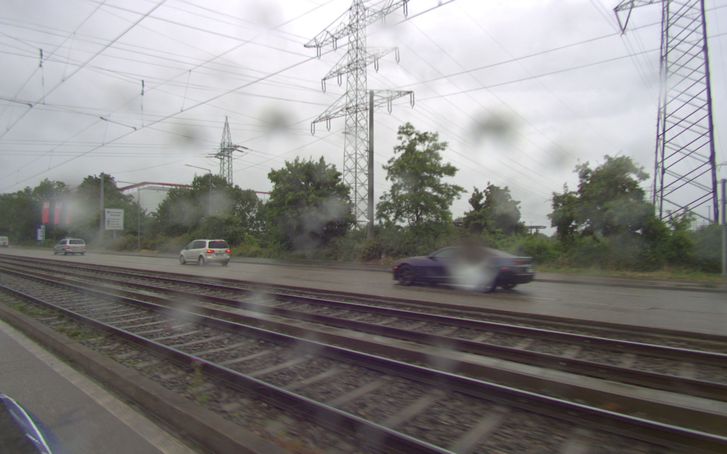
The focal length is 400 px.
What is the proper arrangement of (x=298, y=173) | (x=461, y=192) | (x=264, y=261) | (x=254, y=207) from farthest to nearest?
(x=254, y=207), (x=264, y=261), (x=298, y=173), (x=461, y=192)

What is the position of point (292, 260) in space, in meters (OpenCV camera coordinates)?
(-5.65, 2.55, 31.37)

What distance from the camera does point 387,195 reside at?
28.6 meters

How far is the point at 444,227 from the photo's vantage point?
27664mm

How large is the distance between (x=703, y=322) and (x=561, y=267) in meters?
3.24

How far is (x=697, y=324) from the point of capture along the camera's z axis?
7.50m

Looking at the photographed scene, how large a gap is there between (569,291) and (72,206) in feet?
306

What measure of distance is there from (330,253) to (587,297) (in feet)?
64.6

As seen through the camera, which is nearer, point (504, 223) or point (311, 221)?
point (311, 221)

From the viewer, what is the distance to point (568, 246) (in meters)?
23.9

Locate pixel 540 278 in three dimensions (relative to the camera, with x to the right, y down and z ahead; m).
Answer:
(4.75, 1.35, 10.92)

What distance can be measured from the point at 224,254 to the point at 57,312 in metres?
15.3

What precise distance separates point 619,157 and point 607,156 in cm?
128

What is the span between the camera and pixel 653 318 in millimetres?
8107

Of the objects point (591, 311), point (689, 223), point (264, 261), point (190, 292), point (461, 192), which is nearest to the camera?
point (591, 311)

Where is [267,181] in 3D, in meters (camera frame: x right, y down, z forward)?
(-7.56, -3.49, 31.26)

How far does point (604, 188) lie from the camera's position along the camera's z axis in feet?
63.1

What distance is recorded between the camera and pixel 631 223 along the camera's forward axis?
60.0 ft

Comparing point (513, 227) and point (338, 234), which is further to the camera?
point (513, 227)

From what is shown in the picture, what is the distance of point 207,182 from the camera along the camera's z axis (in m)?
55.8

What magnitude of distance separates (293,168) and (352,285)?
1761 cm

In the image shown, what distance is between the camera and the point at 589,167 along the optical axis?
67.3 feet

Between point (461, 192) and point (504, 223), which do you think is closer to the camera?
point (461, 192)
